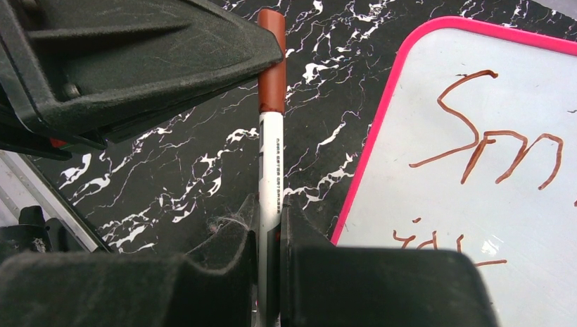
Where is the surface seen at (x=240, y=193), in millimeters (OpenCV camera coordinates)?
(-60, 37, 381)

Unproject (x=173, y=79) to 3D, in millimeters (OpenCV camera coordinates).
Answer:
(-40, -29, 106)

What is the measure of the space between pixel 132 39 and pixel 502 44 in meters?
0.18

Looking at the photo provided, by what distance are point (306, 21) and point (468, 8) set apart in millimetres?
267

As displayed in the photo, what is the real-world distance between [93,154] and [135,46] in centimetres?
37.4

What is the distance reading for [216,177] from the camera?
1.279 ft

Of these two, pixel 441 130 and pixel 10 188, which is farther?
pixel 10 188

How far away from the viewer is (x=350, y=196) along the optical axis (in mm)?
231

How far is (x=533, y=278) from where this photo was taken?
209mm

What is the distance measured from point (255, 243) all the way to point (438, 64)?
0.494 ft

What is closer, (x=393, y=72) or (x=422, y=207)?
(x=393, y=72)

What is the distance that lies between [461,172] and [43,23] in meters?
0.22

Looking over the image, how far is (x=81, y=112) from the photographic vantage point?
89mm

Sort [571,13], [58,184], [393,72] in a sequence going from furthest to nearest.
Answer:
1. [571,13]
2. [58,184]
3. [393,72]

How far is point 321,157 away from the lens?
1.300 feet

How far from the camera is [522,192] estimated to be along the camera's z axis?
0.19 meters

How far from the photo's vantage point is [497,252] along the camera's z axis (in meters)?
0.21

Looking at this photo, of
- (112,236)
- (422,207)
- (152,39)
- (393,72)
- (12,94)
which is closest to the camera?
(12,94)

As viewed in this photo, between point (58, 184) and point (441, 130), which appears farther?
point (58, 184)

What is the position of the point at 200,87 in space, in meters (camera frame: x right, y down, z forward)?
(-0.032, -0.028, 0.111)

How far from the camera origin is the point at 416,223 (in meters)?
0.22

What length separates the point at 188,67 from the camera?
0.359ft
